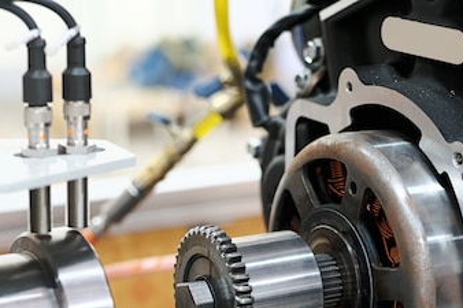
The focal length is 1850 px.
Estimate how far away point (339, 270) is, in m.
0.944
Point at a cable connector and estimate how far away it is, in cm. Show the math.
Location: (37, 101)
Opposite edges: (36, 39), (39, 156)
Size in pixels = √((39 - 36)² + (156 - 39)²) = 117 px
Physical size ≈ 5.7 cm
Depth = focal length · physical size / size in pixels = 1850 · 5.7 / 117 = 90.1 cm
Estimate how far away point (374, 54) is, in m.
0.986
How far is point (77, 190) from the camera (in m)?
0.897
